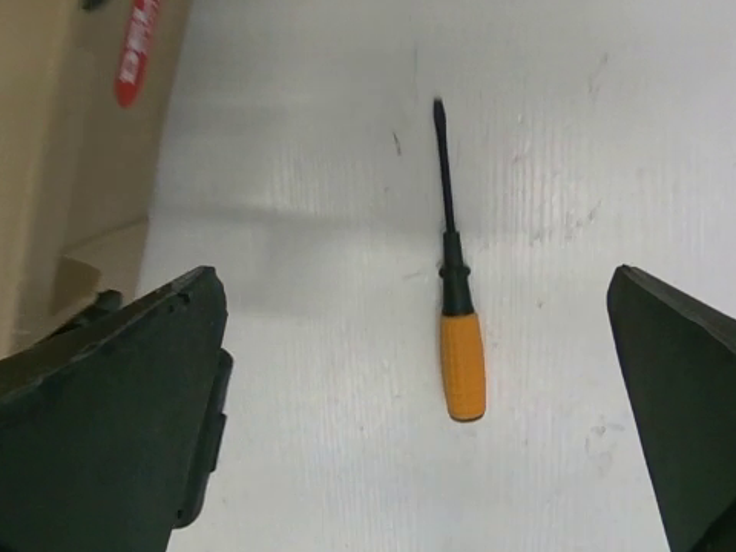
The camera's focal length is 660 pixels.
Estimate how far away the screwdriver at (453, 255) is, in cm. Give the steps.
Real size ≈ 15.8 cm
Endpoints: (442, 103), (467, 421)
Size in pixels = √((467 - 442)² + (421 - 103)²) = 319 px
Depth = focal length × real size / size in pixels = 660 × 15.8 / 319 = 32.7 cm
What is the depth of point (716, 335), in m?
0.099
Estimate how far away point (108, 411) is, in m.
0.094
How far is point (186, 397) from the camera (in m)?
0.124
